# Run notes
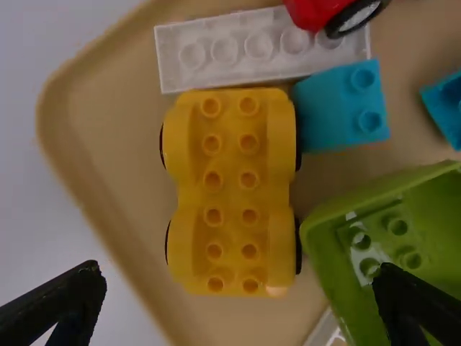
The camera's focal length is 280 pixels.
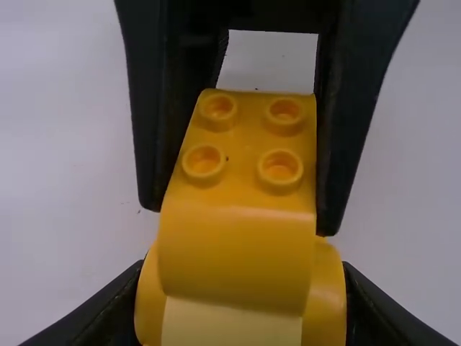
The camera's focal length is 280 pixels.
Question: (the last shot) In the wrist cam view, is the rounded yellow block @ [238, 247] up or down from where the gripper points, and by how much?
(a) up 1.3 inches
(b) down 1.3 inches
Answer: a

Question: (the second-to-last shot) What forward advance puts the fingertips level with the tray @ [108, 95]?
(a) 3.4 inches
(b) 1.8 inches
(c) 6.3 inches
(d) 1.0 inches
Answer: a

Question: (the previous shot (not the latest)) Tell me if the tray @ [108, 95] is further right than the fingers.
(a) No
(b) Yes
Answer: a

